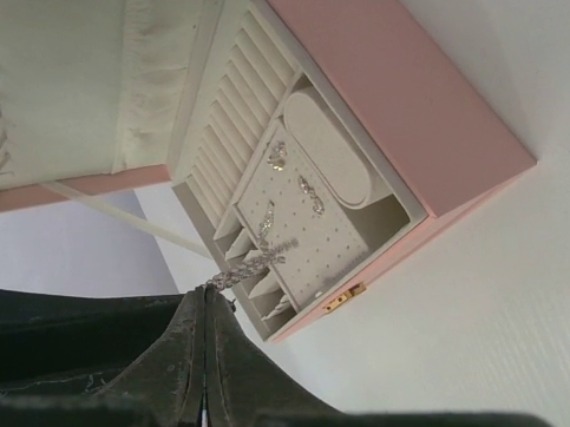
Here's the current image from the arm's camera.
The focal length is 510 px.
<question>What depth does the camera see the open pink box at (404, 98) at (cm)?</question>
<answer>26.7 centimeters</answer>
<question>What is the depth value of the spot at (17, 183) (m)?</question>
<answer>0.390 meters</answer>
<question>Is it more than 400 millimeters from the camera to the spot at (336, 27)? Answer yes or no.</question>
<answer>No</answer>
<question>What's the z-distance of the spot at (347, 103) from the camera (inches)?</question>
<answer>10.0 inches</answer>
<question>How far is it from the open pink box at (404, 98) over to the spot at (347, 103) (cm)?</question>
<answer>3.2 centimeters</answer>
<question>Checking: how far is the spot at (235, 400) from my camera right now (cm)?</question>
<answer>7.1 centimeters</answer>
